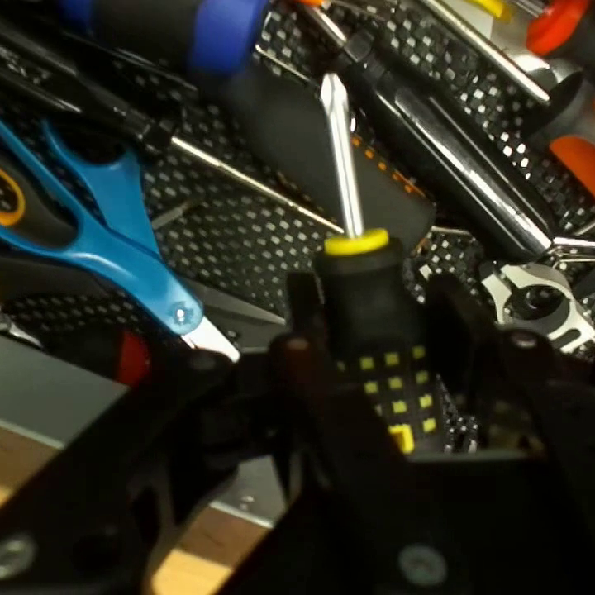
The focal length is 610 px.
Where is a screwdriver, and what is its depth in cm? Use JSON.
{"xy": [373, 319], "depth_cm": 14.8}
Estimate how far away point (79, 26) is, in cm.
19.0
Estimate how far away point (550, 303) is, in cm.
25.1
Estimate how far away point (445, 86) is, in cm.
22.0
